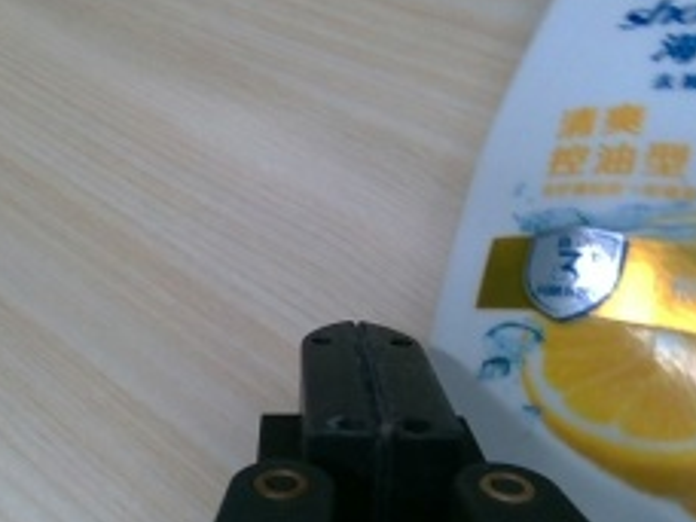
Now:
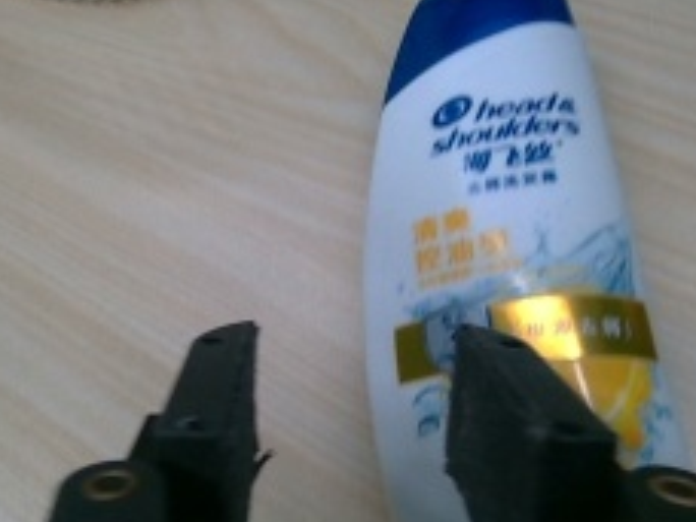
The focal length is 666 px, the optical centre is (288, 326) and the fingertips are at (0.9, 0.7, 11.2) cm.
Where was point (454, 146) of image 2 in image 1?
[657, 21]
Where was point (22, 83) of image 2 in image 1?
out of view
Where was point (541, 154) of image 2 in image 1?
out of view
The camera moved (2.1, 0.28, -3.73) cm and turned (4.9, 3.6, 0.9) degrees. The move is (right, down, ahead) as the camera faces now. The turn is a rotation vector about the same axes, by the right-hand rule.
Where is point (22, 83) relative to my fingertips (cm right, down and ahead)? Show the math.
Match in image 1: out of view, so can't triangulate
Depth ≈ 22.7 cm
Right of the camera = (x - centre x) * depth / focal length = (22 - 288) * 22.7 / 666 = -9.1 cm
Down from the camera = (y - centre y) * depth / focal length = (83 - 326) * 22.7 / 666 = -8.3 cm
From the fingertips = (right, down, depth) - fingertips = (-9.1, -8.3, 22.7) - (0.9, 0.7, 11.2) = (-10.0, -9.0, 11.5) cm
Is that point where the fingertips would close? no
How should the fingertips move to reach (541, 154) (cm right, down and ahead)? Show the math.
Match in image 1: out of view, so can't triangulate
Depth ≈ 14.4 cm
Right of the camera = (x - centre x) * depth / focal length = (541 - 288) * 14.4 / 666 = 5.5 cm
Down from the camera = (y - centre y) * depth / focal length = (154 - 326) * 14.4 / 666 = -3.7 cm
From the fingertips = (right, down, depth) - fingertips = (5.5, -3.7, 14.4) - (0.9, 0.7, 11.2) = (4.6, -4.4, 3.2) cm
Is that point where the fingertips would close? no
